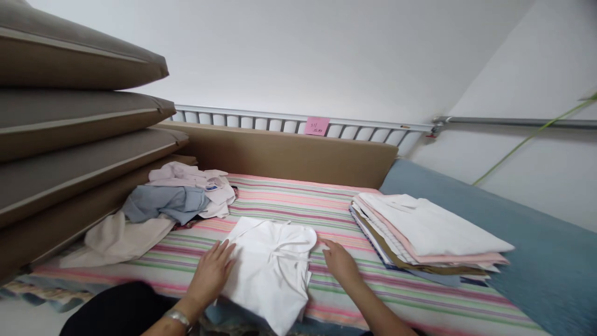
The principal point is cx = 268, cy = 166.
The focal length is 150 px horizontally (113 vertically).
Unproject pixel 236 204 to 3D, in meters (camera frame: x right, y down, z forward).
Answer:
(-0.143, 0.225, 0.657)

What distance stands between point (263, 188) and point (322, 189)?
1.117 feet

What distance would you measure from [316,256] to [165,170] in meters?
0.72

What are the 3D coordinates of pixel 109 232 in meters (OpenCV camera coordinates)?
(-0.451, 0.248, 0.415)

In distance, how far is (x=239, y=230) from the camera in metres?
0.48

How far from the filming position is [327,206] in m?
0.69

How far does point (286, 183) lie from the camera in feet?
2.90

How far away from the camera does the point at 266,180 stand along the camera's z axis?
897mm

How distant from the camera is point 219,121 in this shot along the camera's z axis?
101.7cm

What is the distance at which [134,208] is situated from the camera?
0.48 meters

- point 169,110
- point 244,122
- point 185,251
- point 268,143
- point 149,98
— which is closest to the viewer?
point 185,251

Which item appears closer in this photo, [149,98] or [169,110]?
[149,98]

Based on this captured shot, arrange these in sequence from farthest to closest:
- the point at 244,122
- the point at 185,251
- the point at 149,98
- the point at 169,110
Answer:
the point at 244,122
the point at 169,110
the point at 149,98
the point at 185,251

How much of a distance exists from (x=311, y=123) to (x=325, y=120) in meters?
0.08

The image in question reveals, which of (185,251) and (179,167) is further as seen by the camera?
(179,167)

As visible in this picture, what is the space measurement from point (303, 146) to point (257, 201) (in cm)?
51.1

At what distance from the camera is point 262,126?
1.01 meters

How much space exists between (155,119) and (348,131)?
1.06 meters

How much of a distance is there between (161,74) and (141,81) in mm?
76

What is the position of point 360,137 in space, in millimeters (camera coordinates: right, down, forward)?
(622, -259, 984)

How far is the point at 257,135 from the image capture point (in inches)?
35.06

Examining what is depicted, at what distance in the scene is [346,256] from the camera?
36.3 cm

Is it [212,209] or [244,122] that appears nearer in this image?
[212,209]
